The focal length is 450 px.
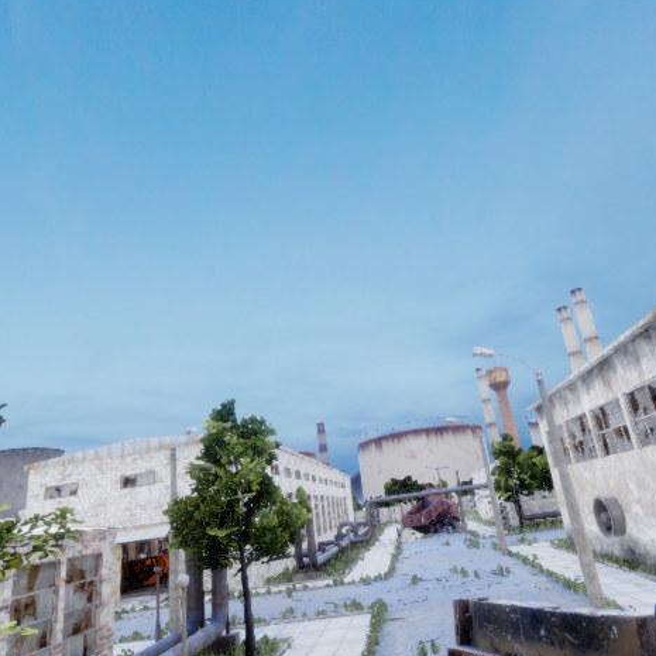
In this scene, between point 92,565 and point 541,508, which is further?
point 541,508

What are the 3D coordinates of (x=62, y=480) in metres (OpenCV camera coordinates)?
(-21.39, 12.67, 37.31)

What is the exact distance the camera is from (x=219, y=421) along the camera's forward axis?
1800cm

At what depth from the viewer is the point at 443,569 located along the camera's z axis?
2797 cm

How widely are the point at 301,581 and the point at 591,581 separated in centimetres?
2170

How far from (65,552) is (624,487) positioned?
924 inches

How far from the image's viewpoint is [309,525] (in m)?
32.7

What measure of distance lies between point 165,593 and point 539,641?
34712 millimetres

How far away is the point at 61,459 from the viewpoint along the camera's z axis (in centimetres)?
3770

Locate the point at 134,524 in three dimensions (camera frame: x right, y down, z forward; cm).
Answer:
(-1490, 1548, 3496)

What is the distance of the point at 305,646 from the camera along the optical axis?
51.2 ft

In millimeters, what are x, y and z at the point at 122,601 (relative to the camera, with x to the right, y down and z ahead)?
(-15000, 20260, 32507)

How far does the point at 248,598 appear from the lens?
1577 cm

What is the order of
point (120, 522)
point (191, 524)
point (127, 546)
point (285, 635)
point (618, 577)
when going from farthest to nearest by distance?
point (127, 546)
point (120, 522)
point (618, 577)
point (285, 635)
point (191, 524)

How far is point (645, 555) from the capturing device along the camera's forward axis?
752 inches

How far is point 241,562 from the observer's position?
1622cm

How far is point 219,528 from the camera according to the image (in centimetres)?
1535

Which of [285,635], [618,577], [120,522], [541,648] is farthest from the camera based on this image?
[120,522]

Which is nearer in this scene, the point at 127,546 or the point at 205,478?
the point at 205,478

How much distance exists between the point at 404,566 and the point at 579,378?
61.4 ft

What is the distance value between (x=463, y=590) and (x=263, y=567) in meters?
18.2

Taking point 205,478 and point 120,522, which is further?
point 120,522

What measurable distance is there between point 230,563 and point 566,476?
43.6ft
